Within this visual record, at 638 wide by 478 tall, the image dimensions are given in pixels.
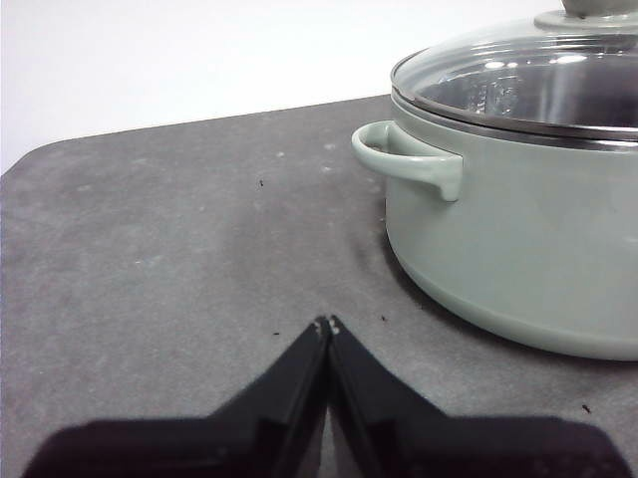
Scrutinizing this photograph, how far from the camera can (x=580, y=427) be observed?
0.056 m

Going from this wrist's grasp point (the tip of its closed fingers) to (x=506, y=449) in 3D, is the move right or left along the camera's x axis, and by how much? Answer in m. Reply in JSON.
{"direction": "right", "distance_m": 0.021}

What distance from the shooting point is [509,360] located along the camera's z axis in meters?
0.265

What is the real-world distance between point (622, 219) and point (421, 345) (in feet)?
0.439

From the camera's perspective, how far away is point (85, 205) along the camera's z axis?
50.8 centimetres

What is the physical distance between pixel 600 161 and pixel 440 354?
141 mm

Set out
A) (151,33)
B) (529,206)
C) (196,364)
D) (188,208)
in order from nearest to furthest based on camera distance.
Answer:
1. (529,206)
2. (196,364)
3. (188,208)
4. (151,33)

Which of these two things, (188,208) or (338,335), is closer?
(338,335)

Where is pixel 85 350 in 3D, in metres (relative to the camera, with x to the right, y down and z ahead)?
(-0.163, 0.075, 0.308)

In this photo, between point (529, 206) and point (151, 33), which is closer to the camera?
point (529, 206)

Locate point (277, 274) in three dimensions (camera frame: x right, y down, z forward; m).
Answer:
(-0.039, 0.028, 0.361)

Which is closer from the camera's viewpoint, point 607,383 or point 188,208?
point 607,383

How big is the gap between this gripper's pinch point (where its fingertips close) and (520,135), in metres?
0.132

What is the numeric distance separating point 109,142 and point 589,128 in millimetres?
681

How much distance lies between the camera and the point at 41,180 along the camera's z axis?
586mm

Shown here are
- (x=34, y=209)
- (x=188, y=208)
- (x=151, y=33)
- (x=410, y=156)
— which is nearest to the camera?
(x=410, y=156)

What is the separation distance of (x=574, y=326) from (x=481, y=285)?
0.158 ft

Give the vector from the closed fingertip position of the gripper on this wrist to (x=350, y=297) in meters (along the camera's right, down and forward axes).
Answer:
(0.017, 0.015, 0.197)

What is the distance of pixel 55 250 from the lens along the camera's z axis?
0.427 metres

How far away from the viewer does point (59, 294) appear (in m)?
0.365

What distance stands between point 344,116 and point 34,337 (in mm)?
509

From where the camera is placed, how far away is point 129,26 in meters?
0.671

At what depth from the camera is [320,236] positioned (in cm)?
40.4

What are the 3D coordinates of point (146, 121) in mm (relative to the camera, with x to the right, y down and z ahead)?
(-294, -192, 740)

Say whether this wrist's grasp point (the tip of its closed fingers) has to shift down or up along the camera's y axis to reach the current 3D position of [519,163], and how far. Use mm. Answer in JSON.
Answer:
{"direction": "up", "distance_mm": 61}

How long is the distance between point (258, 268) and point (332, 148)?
262 mm

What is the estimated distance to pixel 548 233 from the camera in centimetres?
21.1
